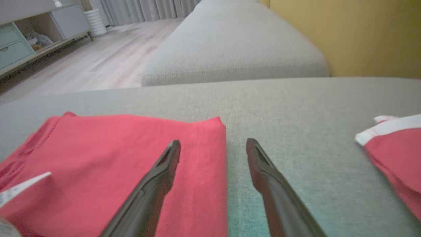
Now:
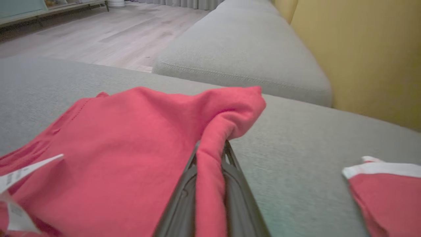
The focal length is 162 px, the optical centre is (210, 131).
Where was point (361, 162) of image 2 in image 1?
[374, 124]
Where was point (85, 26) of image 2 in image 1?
[74, 60]
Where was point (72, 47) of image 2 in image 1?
[66, 83]
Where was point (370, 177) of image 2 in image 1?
[387, 138]
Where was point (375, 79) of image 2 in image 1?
[368, 37]
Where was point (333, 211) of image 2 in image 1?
[354, 185]
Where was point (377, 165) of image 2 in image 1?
[392, 123]
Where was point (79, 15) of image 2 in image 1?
[66, 52]
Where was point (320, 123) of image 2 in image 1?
[319, 94]
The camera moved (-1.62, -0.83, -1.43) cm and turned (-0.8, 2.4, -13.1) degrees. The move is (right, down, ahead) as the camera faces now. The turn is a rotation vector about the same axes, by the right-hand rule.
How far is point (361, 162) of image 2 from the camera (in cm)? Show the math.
In image 1: (374, 124)
Lens distortion: too large to triangulate
Depth by eye ≈ 20.2 cm
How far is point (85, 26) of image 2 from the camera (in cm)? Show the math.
In image 1: (74, 60)
Lens distortion: too large to triangulate
Depth by eye ≈ 172.5 cm
